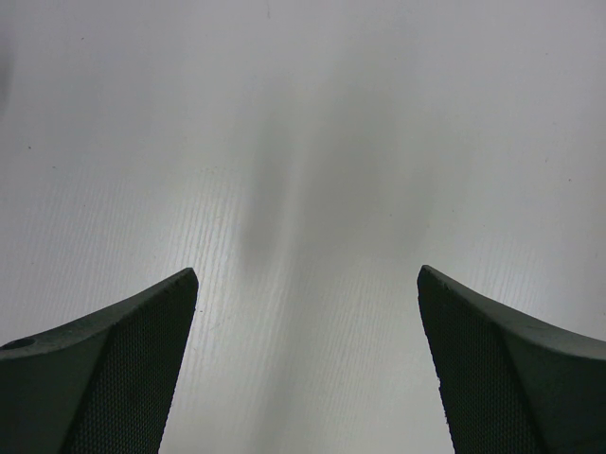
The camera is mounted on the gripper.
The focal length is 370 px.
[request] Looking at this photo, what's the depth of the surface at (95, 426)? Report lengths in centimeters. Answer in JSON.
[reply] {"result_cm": 7.9}
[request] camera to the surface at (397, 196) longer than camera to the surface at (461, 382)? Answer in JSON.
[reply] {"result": true}
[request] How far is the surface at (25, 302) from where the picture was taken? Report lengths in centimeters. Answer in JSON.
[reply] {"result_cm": 28.5}
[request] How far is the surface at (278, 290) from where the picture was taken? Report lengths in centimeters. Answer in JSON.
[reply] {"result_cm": 30.6}
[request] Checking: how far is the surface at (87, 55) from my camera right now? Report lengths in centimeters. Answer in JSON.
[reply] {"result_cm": 28.3}
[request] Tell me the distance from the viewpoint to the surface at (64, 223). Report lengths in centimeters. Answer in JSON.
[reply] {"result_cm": 28.6}
